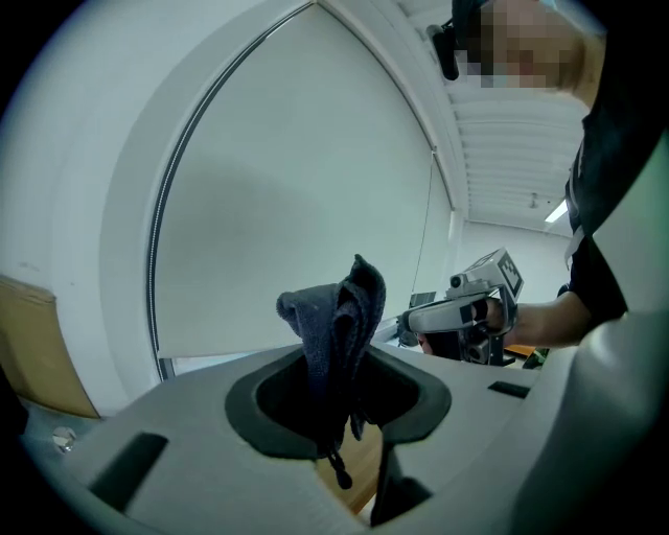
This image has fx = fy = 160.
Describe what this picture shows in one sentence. A wide-angle view past a pale gripper shows a dark cloth in front of a large pale blind or panel, with a person in dark clothing holding a grey handheld device on the right.
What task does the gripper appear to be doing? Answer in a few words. Handling a dark cloth
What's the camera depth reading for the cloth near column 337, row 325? I'd say 3.4 inches.
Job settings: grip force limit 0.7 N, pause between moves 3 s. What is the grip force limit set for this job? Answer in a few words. 0.7 N
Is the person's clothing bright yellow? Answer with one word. No
